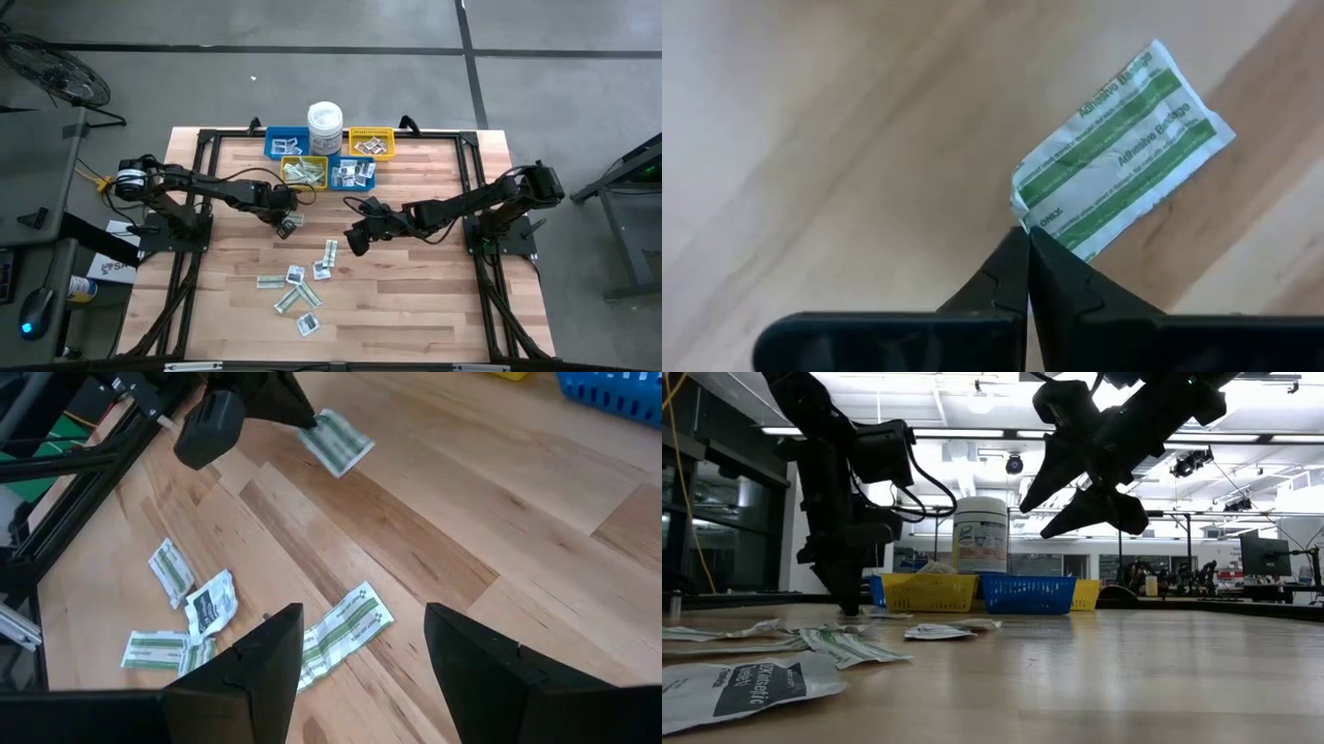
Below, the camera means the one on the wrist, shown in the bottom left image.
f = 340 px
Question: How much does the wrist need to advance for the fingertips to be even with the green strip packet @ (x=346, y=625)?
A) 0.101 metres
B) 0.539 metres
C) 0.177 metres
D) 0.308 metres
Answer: A

